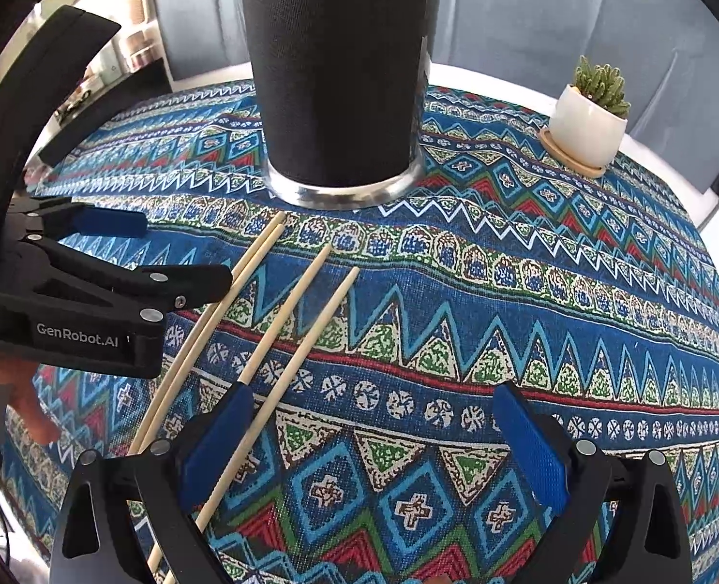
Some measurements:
If I'm looking through this camera, how far away is the holder at pixel (338, 77)? A rough figure will do.
Its depth is about 11 centimeters.
Is the desk at pixel (612, 280) less than 40 centimeters away from where the picture was taken? Answer yes or no.
yes
Quick one: the green cactus at pixel (587, 124) nearer the lens than point (516, 96)? Answer yes or no.
yes
What's the 3D distance the desk at pixel (612, 280) to the holder at pixel (338, 77)? A rough figure will do.
It comes to 20 centimeters.
Depth-wise, how much farther is point (300, 445) than point (157, 337)? A rough figure will do.
Roughly 3 centimeters.
Pick the farther one: point (185, 116) or point (177, 364).
It would be point (185, 116).
Is point (144, 304) nearer the camera than point (206, 350), or is it the reverse?
Point (144, 304) is the nearer one.
Estimate the true distance between point (177, 364) and the green cactus at pixel (587, 124). A rough figure will do.
Just about 35 centimeters.
